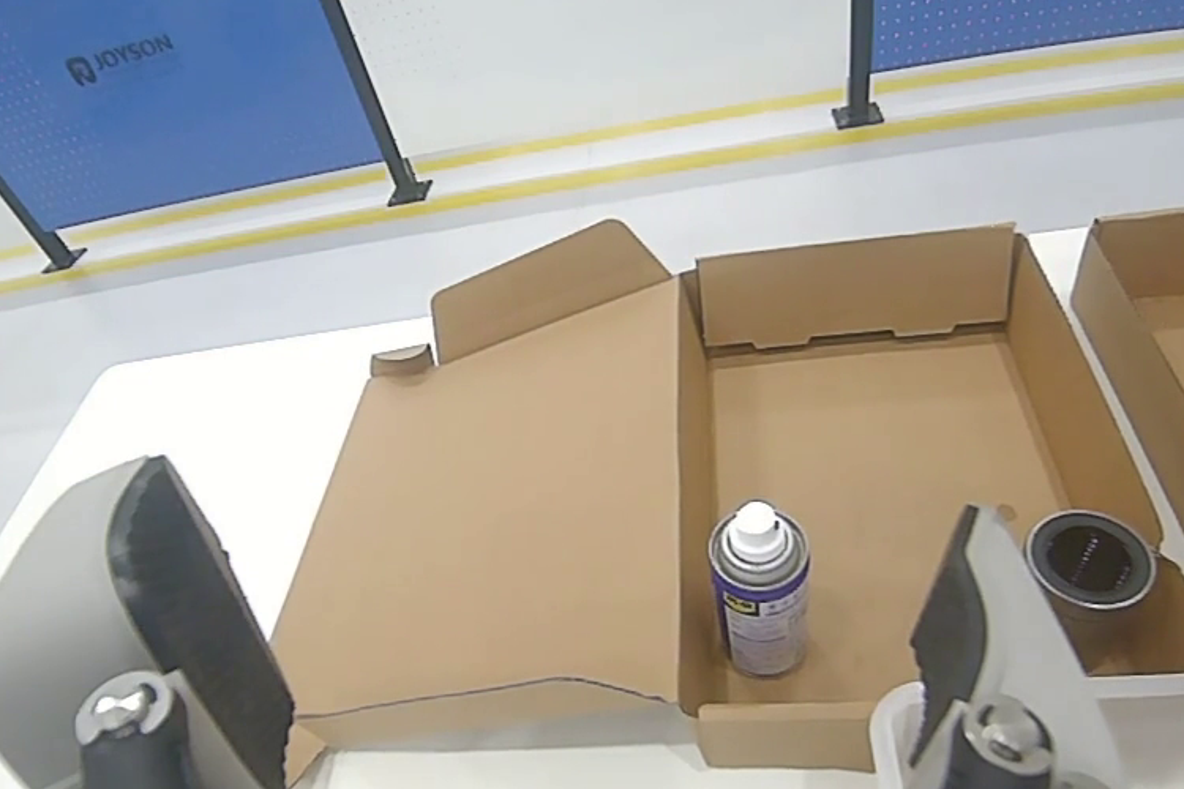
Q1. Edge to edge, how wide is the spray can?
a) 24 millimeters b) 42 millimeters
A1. b

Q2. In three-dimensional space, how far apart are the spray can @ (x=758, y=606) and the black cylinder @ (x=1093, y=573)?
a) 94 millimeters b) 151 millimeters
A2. b

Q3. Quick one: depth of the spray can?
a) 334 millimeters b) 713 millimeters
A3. a

